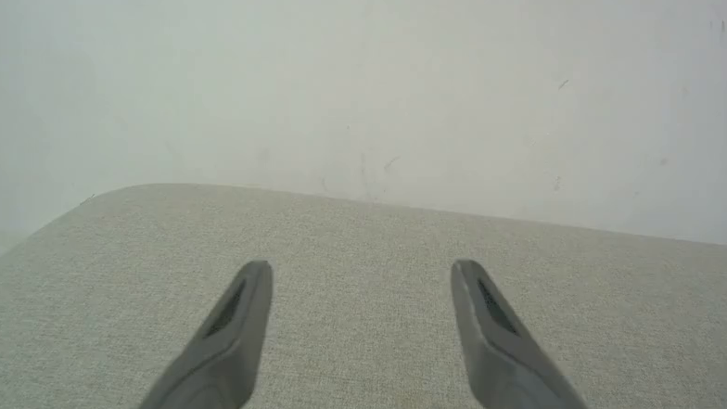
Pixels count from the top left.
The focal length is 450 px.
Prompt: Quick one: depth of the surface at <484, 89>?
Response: ~567 mm

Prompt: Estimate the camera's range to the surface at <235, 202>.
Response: ~476 mm

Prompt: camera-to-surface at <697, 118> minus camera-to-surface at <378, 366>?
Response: ~281 mm

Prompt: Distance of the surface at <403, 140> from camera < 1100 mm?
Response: yes

